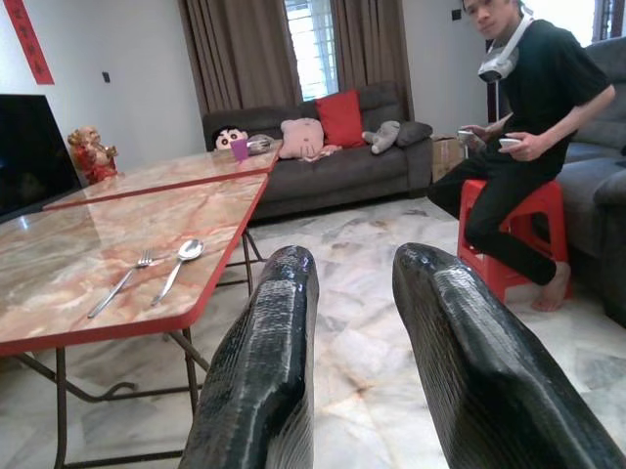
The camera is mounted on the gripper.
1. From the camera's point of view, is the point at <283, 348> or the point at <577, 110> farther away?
The point at <577, 110>.
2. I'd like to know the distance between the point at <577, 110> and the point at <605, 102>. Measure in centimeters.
About 8.1 cm.
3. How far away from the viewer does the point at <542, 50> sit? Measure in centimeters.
About 126.0 cm.
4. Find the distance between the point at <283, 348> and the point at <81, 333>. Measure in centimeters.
About 50.1 cm.
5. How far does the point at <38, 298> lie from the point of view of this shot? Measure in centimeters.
About 58.1 cm.
